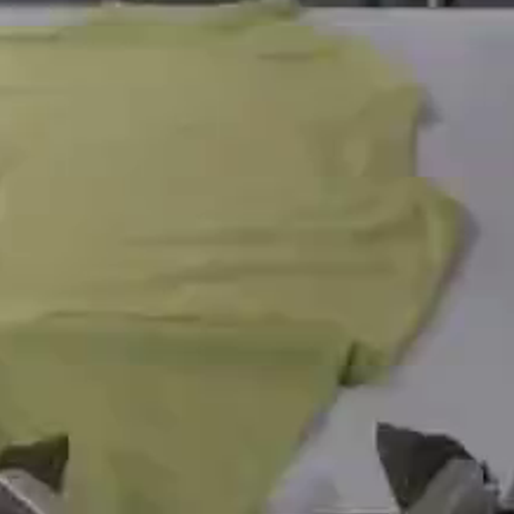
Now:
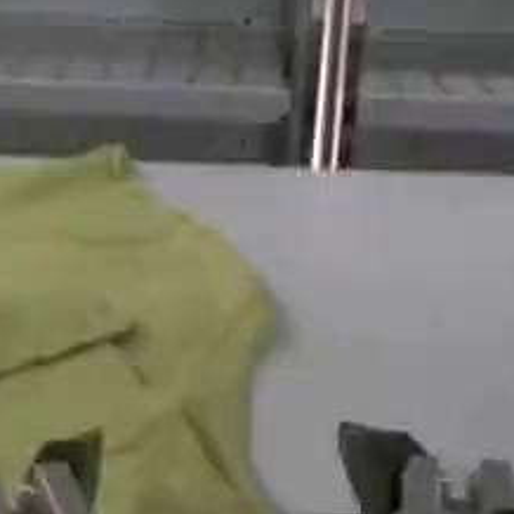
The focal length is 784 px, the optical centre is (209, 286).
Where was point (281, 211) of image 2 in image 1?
[422, 41]
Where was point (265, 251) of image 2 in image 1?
[415, 68]
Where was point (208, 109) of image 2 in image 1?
out of view
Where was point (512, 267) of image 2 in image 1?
out of view
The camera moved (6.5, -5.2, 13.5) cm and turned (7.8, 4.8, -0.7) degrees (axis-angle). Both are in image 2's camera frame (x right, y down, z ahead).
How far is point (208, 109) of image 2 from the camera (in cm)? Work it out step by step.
Same point in image 1: out of view, so can't triangulate
Estimated depth ≈ 97.6 cm
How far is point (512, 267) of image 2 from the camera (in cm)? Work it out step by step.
Same point in image 1: out of view, so can't triangulate
Estimated depth ≈ 40.3 cm
